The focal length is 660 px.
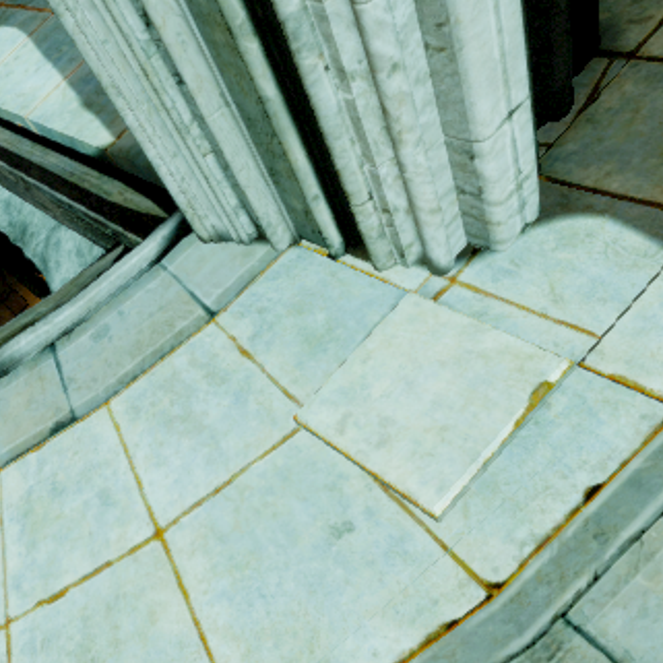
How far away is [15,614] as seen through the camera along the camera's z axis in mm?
2751

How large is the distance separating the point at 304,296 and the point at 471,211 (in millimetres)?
868

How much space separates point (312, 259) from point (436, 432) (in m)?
1.32

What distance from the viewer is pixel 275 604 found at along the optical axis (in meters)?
2.44

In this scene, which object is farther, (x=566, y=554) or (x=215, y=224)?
(x=215, y=224)

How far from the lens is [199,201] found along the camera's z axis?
3.68m

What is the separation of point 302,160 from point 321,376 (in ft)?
3.15

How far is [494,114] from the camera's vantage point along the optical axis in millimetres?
2717

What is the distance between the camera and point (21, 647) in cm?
263

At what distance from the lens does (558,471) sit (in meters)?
2.47

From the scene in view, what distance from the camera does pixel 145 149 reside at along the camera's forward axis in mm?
3478

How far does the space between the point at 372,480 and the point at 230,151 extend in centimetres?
167

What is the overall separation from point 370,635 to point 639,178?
224 cm

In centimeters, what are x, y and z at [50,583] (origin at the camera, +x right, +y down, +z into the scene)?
(-131, 118, 280)

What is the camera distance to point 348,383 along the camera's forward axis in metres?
2.91

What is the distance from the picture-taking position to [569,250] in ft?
10.1

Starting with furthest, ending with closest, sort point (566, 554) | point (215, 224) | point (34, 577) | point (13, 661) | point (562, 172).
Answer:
point (215, 224) → point (562, 172) → point (34, 577) → point (13, 661) → point (566, 554)

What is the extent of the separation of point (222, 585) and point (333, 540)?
0.50 m

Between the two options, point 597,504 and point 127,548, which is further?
point 127,548

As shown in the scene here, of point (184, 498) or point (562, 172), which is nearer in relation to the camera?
point (184, 498)

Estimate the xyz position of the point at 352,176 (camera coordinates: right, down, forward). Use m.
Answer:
(0.06, -0.62, 2.93)

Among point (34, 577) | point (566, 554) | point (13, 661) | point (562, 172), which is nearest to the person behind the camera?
point (566, 554)

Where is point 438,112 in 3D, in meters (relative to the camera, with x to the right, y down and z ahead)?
(0.38, -0.81, 2.78)
